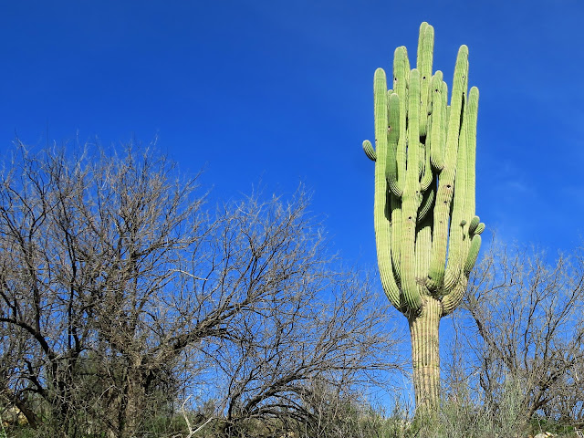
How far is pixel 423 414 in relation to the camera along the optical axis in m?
9.23

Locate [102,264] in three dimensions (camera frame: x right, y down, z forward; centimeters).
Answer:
(-269, 64, 880)

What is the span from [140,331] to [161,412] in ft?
4.12

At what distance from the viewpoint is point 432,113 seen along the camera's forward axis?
12594 mm

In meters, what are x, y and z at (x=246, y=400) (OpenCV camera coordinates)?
(-0.65, 2.60, 8.89)

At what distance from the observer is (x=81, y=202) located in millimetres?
9086

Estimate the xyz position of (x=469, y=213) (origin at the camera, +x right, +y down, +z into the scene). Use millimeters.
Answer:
(3537, -100, 12352)

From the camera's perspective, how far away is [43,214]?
8875 millimetres

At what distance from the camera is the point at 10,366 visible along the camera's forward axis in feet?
27.2

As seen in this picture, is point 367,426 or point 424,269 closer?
point 367,426

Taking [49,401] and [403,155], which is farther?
[403,155]

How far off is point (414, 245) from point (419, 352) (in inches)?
79.9

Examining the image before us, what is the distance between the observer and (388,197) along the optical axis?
12.5 metres

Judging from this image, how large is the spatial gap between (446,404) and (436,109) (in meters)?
6.25

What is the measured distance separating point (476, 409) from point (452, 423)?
1.14m

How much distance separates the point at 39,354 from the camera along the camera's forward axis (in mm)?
8805

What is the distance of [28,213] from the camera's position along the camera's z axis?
352 inches

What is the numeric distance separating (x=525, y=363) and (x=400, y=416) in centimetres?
468

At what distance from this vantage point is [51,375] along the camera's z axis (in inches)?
330

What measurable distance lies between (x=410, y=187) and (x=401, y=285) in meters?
1.88

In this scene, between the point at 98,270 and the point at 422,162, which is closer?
the point at 98,270
